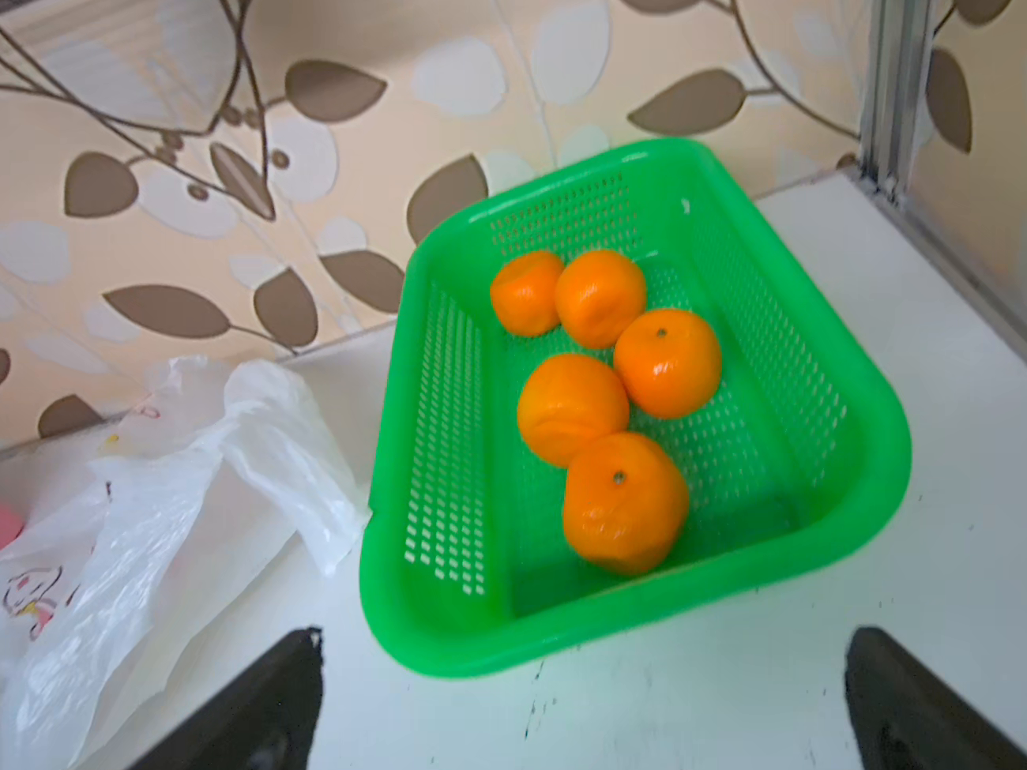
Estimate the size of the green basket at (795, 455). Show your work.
Actual size ≈ 26.8 cm
Edges: (375, 468), (839, 319)
Apparent size = √((839 - 375)² + (468 - 319)²) = 487 px
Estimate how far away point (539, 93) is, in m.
0.49
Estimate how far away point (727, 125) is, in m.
0.53
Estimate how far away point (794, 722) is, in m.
0.25
